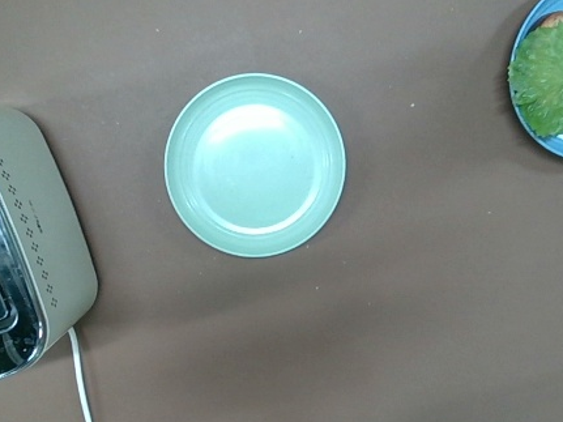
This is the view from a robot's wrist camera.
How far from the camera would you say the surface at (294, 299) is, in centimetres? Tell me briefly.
60.7cm.
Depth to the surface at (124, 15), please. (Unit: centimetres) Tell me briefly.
Somewhere near 55.9cm.
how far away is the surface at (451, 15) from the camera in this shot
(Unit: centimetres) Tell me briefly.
Looks like 58.8cm.
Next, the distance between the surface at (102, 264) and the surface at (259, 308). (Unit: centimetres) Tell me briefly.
Roughly 19.5cm in a straight line.
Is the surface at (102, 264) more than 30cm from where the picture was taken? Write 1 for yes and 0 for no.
1
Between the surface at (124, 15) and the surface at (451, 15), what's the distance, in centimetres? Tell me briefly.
35.8cm
